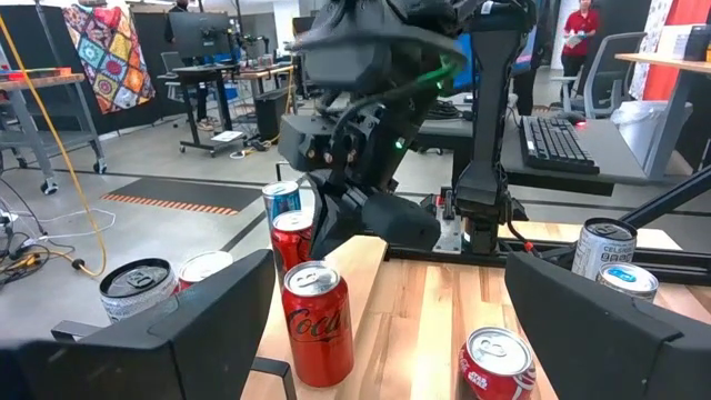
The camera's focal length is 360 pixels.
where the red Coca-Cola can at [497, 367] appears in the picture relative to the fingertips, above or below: below
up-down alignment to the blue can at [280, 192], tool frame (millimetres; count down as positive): 106
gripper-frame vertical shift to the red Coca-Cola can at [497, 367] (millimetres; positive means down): 175
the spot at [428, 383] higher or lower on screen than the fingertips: lower
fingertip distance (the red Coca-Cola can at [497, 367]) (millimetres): 245
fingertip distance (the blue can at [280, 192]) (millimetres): 424
